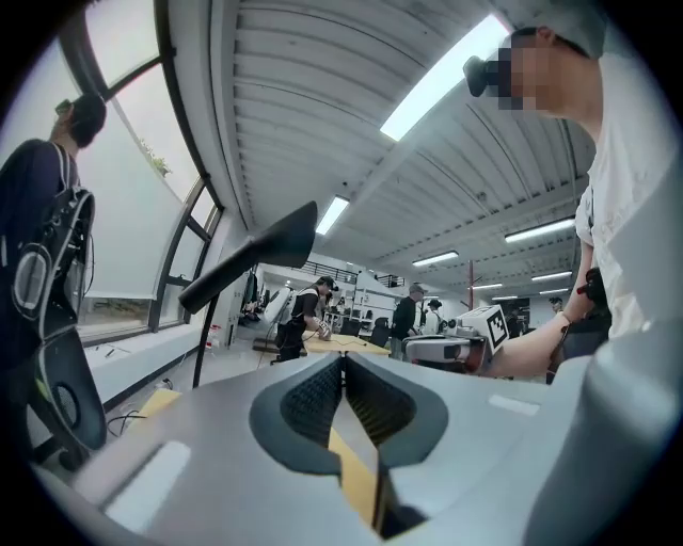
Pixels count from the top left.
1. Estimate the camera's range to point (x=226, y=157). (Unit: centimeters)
153.0 centimeters
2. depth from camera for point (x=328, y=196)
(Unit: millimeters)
2494 millimeters
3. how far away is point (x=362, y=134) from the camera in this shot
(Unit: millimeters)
1377 millimeters
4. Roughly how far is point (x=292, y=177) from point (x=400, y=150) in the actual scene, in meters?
1.541 meters
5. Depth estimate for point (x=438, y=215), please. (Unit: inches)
95.6 inches
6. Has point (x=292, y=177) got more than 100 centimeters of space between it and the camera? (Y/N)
Y
